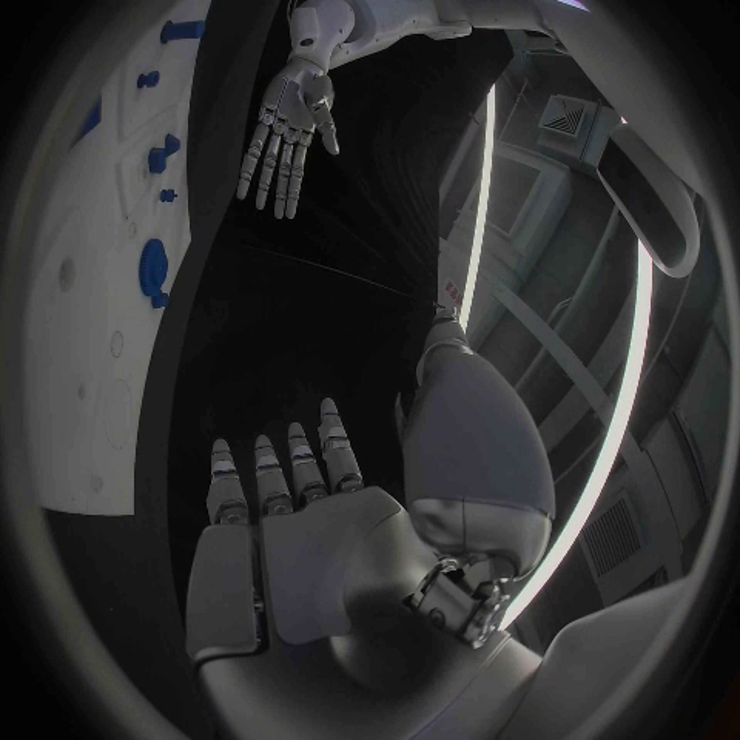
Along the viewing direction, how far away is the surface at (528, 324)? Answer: about 1.69 meters
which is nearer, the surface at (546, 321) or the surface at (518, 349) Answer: the surface at (546, 321)
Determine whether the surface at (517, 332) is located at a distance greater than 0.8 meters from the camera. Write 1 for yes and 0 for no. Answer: 1
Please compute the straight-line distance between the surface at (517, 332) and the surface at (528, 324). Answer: about 0.14 meters
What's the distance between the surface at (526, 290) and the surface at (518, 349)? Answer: about 0.49 meters
